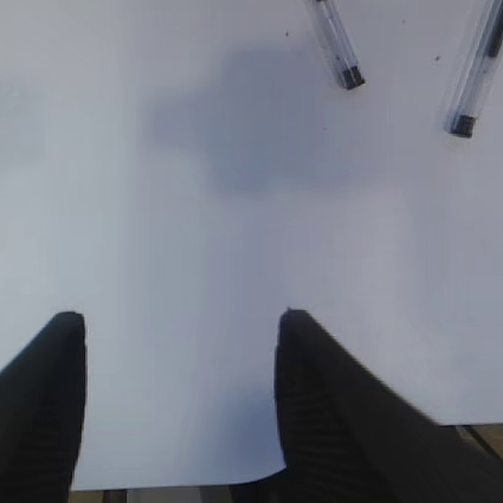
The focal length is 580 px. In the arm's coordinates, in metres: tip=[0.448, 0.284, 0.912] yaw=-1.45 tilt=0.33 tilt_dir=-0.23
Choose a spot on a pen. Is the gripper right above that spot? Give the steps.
Pen: at (472, 107)
Where the gripper would land: (142, 252)
Error right in the picture ≈ 0.149 m
Error up in the picture ≈ 0.066 m
Picture right, in the arm's axes = (cos(yaw), sin(yaw)) = (cos(-1.45), sin(-1.45)) = (0.121, -0.993)
Picture up, in the arm's axes = (-sin(yaw), cos(yaw)) = (0.993, 0.121)
Move = error right × picture right + error up × picture up = 0.149 × (0.121, -0.993) + 0.066 × (0.993, 0.121) = (0.084, -0.140) m
New position = tip + move = (0.448, 0.284) + (0.084, -0.140) = (0.532, 0.144) m
Distance to move = √(0.084² + (-0.140)²) = 0.163 m
Lined up (within 0.02 m)? 0.163 ≥ 0.02, so no
